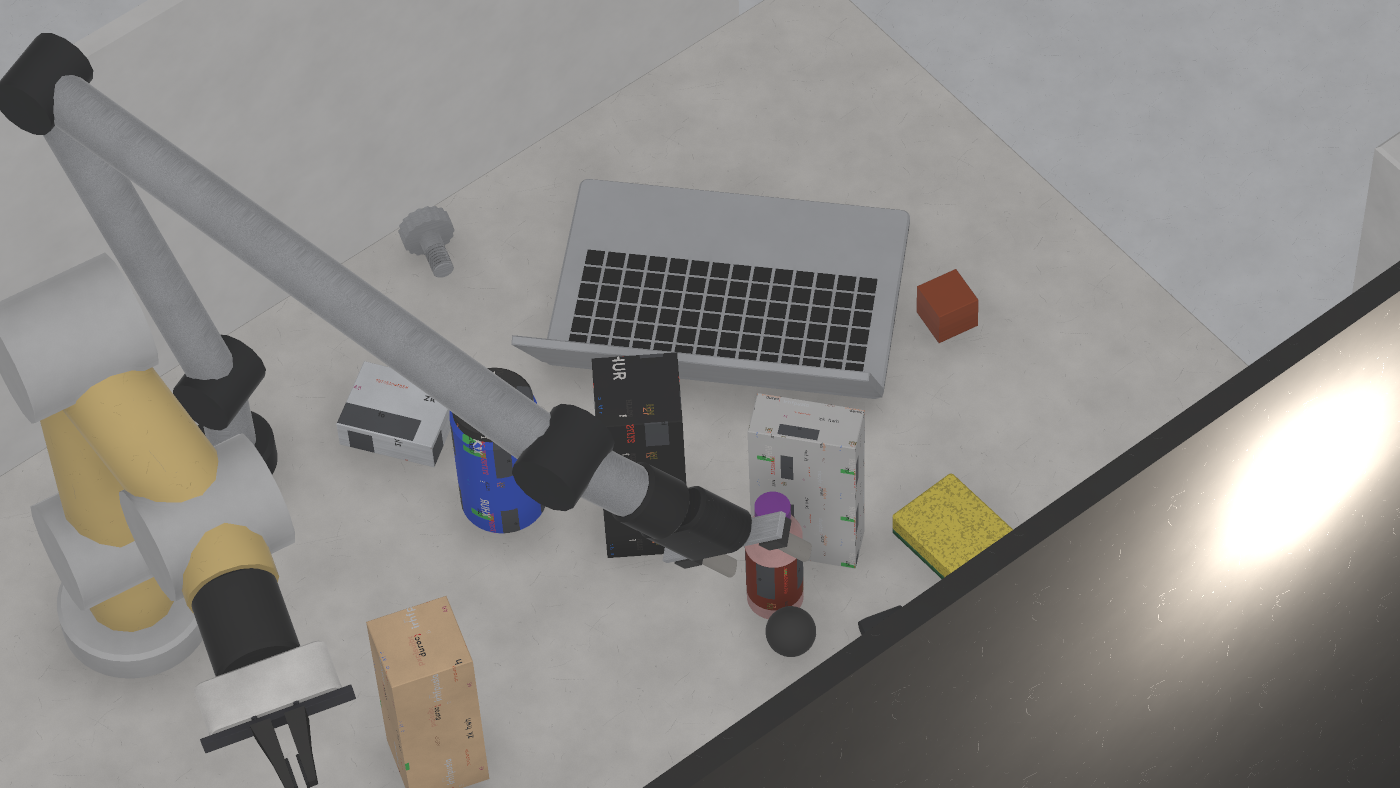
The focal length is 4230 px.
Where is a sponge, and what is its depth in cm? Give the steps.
Position in the image: (948, 525)
Opposite edges: (912, 551), (981, 501)
Apparent size = sqrt((981 - 912)^2 + (551 - 501)^2) = 85 px
Physical size ≈ 7.4 cm
Depth = focal length * physical size / apparent size = 4230 * 7.4 / 85 = 368.3 cm
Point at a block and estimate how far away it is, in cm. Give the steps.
Position in the image: (947, 306)
Opposite edges: (934, 278), (960, 333)
Apparent size = sqrt((960 - 934)^2 + (333 - 278)^2) = 61 px
Physical size ≈ 5.4 cm
Depth = focal length * physical size / apparent size = 4230 * 5.4 / 61 = 374.5 cm
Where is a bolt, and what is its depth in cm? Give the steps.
Position in the image: (429, 237)
Opposite edges: (417, 209), (445, 275)
Apparent size = sqrt((445 - 417)^2 + (275 - 209)^2) = 72 px
Physical size ≈ 6.6 cm
Depth = focal length * physical size / apparent size = 4230 * 6.6 / 72 = 387.8 cm
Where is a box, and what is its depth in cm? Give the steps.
Position in the image: (393, 417)
Opposite edges: (348, 398), (445, 440)
Apparent size = sqrt((445 - 348)^2 + (440 - 398)^2) = 106 px
Physical size ≈ 9.5 cm
Depth = focal length * physical size / apparent size = 4230 * 9.5 / 106 = 379.1 cm
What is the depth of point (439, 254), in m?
3.788
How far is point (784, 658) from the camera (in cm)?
356.7
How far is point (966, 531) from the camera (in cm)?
360.4
